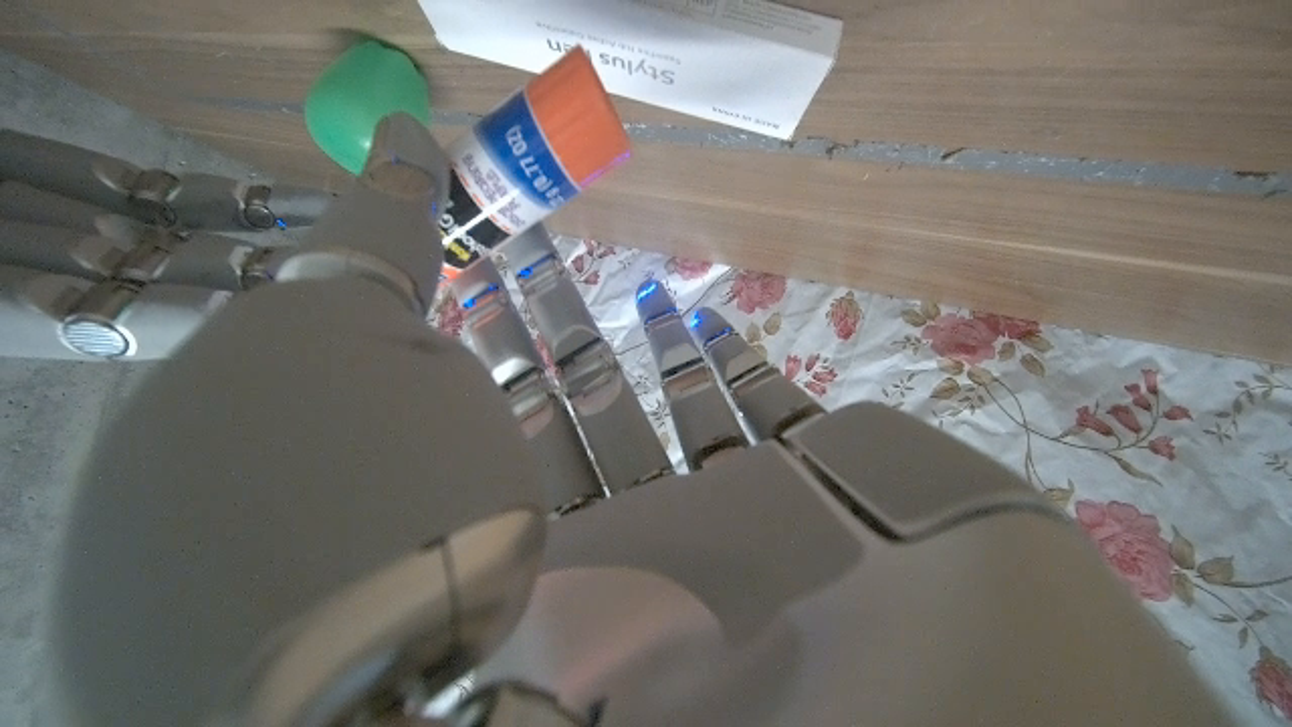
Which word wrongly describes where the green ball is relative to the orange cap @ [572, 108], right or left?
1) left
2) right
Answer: 2
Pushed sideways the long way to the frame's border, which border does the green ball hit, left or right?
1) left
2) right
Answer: 2
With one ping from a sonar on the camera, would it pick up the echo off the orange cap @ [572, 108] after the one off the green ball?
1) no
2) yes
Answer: 1
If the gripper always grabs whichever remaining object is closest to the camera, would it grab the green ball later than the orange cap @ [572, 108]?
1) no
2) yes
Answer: 2
